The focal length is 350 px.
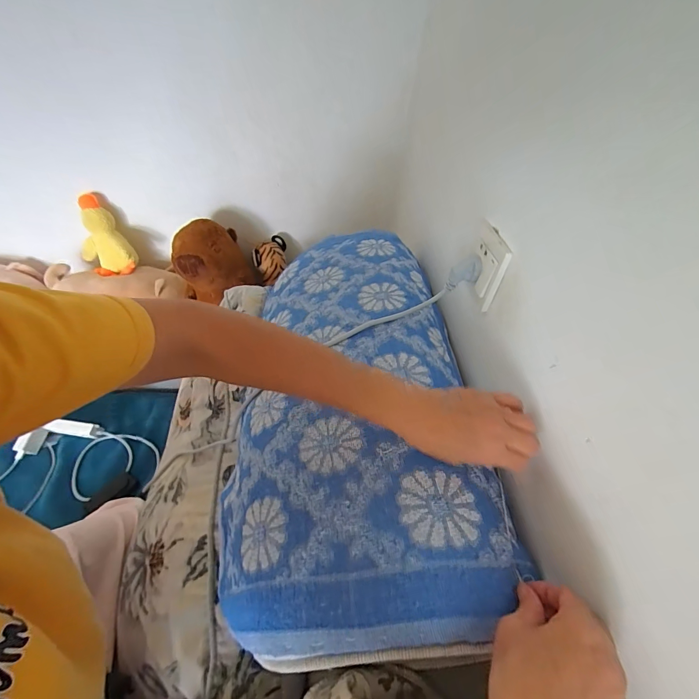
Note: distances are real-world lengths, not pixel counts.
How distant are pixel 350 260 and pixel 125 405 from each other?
2.664 ft

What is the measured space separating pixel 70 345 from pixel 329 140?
2.401 feet

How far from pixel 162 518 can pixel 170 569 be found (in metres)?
0.099

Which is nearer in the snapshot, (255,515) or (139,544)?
(255,515)

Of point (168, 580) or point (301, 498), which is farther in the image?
point (168, 580)

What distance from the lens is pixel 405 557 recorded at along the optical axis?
30.6cm

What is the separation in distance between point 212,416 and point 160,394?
1.491ft

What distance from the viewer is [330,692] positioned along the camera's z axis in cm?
32.4

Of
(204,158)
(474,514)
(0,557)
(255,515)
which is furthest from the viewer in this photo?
(204,158)

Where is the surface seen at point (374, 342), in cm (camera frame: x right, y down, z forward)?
(3.5, -0.9, 48.3)

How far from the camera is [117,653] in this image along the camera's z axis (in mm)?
553

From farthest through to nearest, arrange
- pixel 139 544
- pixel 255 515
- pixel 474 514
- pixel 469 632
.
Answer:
1. pixel 139 544
2. pixel 255 515
3. pixel 474 514
4. pixel 469 632

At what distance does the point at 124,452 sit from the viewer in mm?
932

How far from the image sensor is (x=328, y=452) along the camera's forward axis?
38.5 cm

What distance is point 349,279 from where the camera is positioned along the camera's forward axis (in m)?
0.597

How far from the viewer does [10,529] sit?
0.231 m

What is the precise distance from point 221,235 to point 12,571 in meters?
0.851

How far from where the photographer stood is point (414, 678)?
1.130ft

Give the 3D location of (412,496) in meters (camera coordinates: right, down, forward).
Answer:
(0.060, 0.141, 0.336)

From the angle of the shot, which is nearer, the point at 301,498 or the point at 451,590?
the point at 451,590

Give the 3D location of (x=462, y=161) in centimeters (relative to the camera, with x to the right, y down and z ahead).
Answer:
(27.7, -46.1, 86.1)

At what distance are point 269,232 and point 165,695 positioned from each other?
3.346 feet

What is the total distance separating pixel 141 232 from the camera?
1.066m
